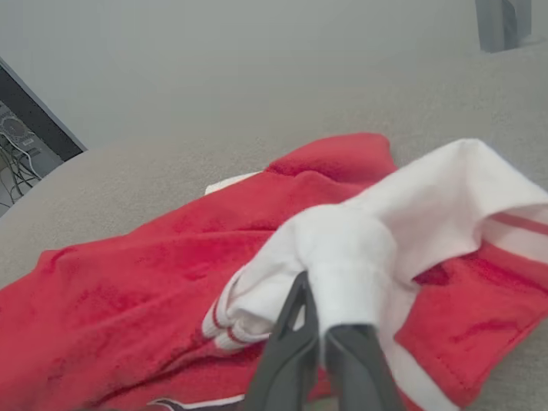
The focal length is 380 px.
How much more distant from the viewpoint is the point at (128, 187) than the point at (65, 363)?
Answer:
21.1 centimetres.
When you look at this photo, can you tell me which of the two, the point at (106, 2) or the point at (154, 347), is positioned farther away from the camera that took it?
Answer:
The point at (106, 2) is more distant.
Depth estimate for the point at (376, 113), please.
Answer:
About 30.5 centimetres.
Is the point at (90, 28) at less than 100 centimetres from the camera? (yes/no)
Answer:
Yes.
Measure the straight-line distance from the point at (376, 113) to the point at (128, 187).
Answer:
Estimated: 25.5 centimetres.
i need the depth for the point at (163, 14)
Answer:
I'd say 69.4 centimetres.
